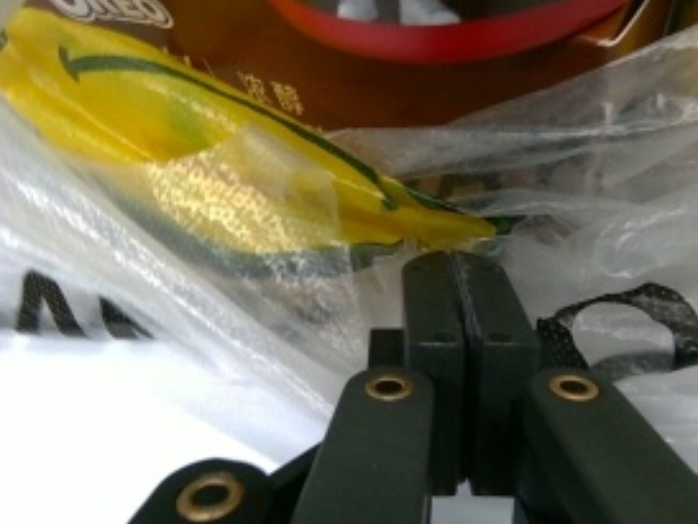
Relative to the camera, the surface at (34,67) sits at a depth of 4.7 inches.
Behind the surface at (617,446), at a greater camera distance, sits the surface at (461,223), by 2.1 inches.
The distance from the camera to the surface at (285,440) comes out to 4.1 inches.
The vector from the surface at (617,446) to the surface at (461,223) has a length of 2.4 inches.
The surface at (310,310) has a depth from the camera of 4.2 inches.
